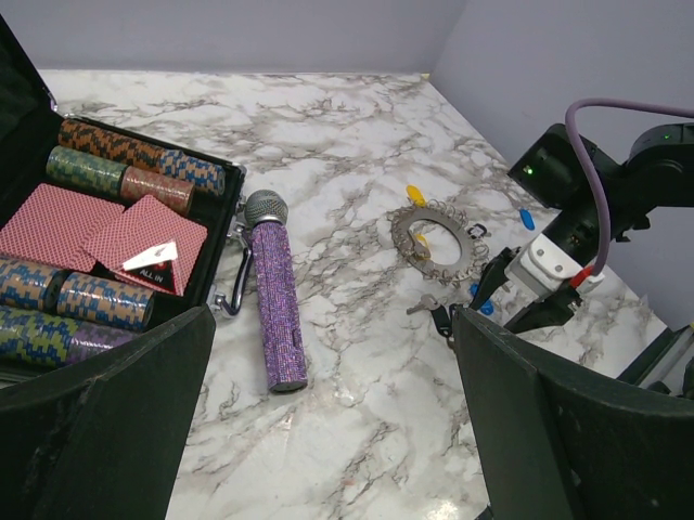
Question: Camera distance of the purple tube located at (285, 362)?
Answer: About 15.3 in

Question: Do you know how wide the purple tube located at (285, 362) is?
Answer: About 1.5 in

